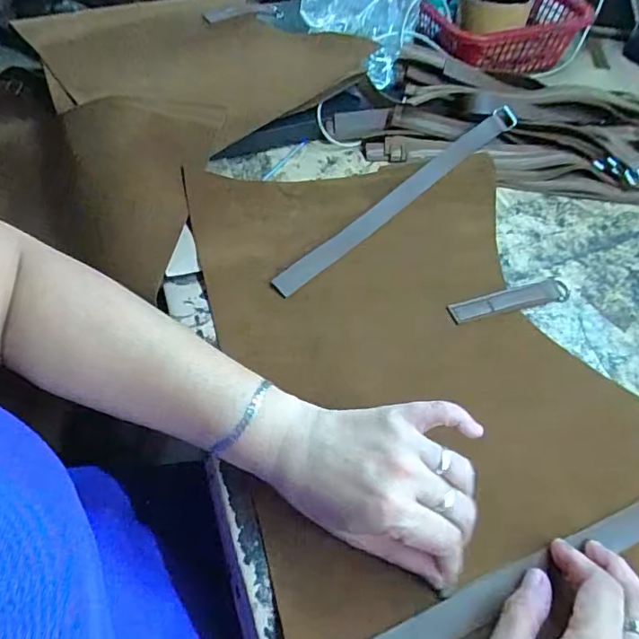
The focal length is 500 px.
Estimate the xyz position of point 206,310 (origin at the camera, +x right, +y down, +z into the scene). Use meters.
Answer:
(-0.093, -0.007, 0.416)

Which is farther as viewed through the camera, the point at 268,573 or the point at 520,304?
the point at 520,304

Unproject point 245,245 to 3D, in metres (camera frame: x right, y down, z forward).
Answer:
(-0.067, -0.067, 0.456)

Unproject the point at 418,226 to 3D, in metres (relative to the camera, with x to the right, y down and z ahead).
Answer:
(0.094, -0.088, 0.478)

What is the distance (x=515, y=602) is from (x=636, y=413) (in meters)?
0.18

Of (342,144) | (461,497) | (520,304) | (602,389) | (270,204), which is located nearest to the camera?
(461,497)

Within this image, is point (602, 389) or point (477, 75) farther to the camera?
point (477, 75)

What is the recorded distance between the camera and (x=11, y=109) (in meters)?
0.61

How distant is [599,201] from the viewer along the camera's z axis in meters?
0.52

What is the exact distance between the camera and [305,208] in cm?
49.7

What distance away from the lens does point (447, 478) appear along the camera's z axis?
0.923ft

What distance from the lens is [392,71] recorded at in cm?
59.8

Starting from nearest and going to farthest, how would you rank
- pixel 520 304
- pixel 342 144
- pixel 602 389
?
pixel 602 389, pixel 520 304, pixel 342 144

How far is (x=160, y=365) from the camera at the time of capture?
297mm

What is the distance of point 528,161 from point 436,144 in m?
0.10

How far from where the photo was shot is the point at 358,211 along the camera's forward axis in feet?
1.61

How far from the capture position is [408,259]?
0.46 meters

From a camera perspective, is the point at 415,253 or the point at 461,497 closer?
the point at 461,497

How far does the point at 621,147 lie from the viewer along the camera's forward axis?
0.55 meters

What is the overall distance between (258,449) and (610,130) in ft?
1.75

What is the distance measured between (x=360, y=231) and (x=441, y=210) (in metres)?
0.09

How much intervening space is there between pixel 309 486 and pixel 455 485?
0.269ft

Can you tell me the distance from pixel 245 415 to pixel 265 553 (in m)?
0.09
